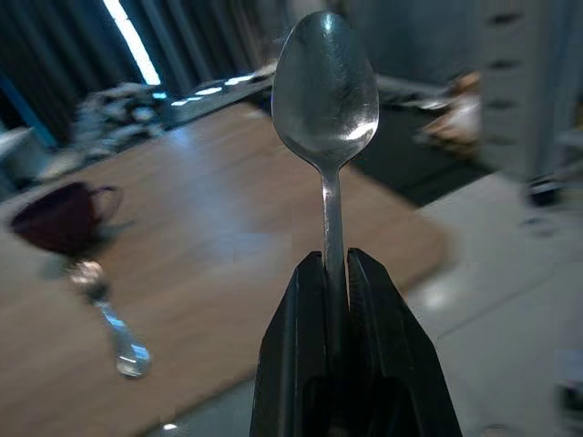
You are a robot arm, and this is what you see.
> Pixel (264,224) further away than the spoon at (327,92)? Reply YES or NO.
YES
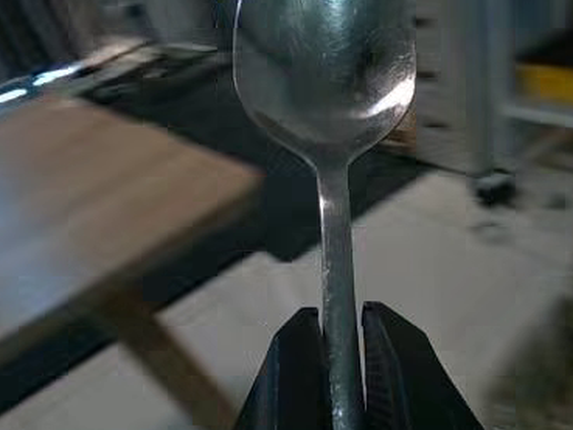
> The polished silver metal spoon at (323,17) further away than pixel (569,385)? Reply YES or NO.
NO
